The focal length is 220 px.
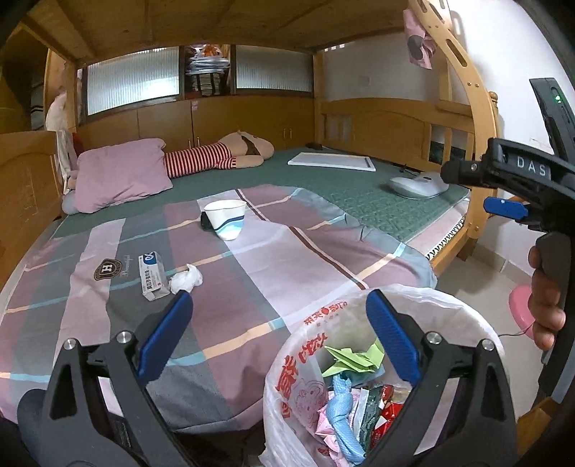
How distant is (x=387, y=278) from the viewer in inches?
14.61

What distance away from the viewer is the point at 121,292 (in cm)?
33.0

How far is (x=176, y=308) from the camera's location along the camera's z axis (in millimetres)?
93

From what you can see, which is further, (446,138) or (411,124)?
(411,124)

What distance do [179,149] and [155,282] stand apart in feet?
4.281

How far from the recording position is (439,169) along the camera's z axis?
3.230 feet

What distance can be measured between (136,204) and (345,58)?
1804mm

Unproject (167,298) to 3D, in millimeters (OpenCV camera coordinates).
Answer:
(-189, 117, 331)

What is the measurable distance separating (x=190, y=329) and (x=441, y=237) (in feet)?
2.102

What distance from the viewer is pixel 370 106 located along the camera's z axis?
4.144 feet

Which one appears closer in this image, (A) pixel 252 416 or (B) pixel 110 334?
(A) pixel 252 416

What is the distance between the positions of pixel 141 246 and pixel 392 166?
4.497 ft

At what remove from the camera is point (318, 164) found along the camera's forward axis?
119.2cm

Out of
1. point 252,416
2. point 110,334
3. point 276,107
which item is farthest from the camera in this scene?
point 276,107

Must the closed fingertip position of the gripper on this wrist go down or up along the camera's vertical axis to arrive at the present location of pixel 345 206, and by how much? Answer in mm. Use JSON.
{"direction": "up", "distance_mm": 110}

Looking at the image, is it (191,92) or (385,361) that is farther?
(191,92)

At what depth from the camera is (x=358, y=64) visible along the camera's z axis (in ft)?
4.129

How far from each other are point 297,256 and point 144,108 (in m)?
1.449

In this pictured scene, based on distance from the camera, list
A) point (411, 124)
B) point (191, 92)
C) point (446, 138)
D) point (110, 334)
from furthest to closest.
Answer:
1. point (191, 92)
2. point (411, 124)
3. point (446, 138)
4. point (110, 334)

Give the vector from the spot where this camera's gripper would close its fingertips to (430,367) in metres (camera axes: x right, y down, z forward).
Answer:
(0.052, 0.012, -0.080)

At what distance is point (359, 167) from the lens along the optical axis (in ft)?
3.681

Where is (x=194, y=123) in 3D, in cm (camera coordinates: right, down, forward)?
(-58.5, -75.1, 133.9)

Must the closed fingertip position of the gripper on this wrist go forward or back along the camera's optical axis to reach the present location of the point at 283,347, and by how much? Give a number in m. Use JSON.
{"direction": "forward", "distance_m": 0.084}

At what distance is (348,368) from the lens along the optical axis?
0.243 meters

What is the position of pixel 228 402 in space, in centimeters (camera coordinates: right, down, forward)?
(-6.0, 20.7, 20.2)

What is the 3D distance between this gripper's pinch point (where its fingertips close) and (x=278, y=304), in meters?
0.211

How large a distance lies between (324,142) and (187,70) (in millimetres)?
1329
